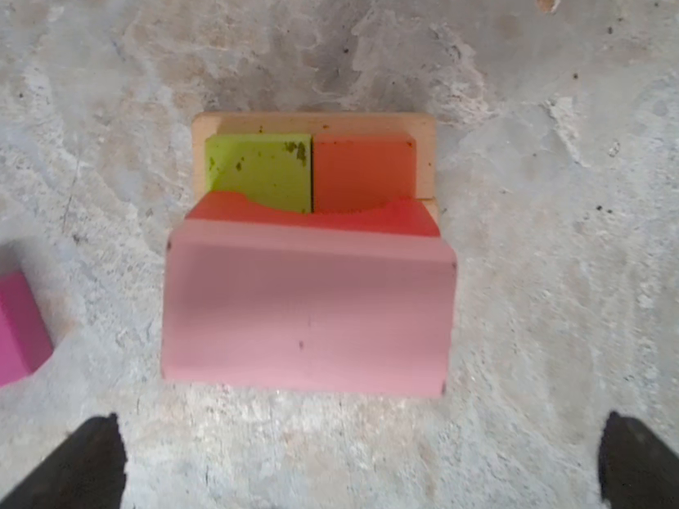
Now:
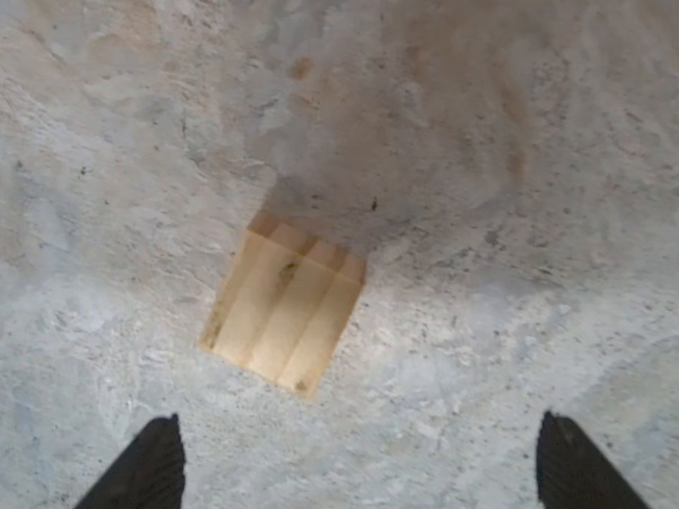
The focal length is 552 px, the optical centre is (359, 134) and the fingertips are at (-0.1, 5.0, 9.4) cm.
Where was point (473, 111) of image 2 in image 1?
[401, 459]
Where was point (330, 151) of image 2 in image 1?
[307, 488]
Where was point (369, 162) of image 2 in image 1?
[333, 494]
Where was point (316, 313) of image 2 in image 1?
out of view
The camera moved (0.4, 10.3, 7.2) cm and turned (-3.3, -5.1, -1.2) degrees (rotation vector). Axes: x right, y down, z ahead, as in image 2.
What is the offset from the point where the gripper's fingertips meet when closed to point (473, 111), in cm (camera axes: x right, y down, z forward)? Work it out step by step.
Match in image 1: (401, 459)
Lens distortion: small, but non-square pixels can throw off triangulation
Depth by eye ≈ 13.0 cm
Right of the camera = (x − centre x) × depth ÷ focal length = (473 − 359) × 13.0 ÷ 552 = 2.7 cm
Down from the camera = (y − centre y) × depth ÷ focal length = (111 − 134) × 13.0 ÷ 552 = -0.5 cm
From the fingertips = (right, down, depth) − fingertips = (2.7, -0.5, 13.0) − (-0.1, 5.0, 9.4) = (2.8, -5.5, 3.6) cm
Is that point where the fingertips would close? no
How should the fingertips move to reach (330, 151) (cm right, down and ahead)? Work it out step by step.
Match in image 1: (307, 488)
Lens distortion: small, but non-square pixels can throw off triangulation
Depth by eye ≈ 13.4 cm
Right of the camera = (x − centre x) × depth ÷ focal length = (330 − 359) × 13.4 ÷ 552 = -0.7 cm
Down from the camera = (y − centre y) × depth ÷ focal length = (151 − 134) × 13.4 ÷ 552 = 0.4 cm
From the fingertips = (right, down, depth) − fingertips = (-0.7, 0.4, 13.4) − (-0.1, 5.0, 9.4) = (-0.6, -4.6, 4.0) cm
Is that point where the fingertips would close? no
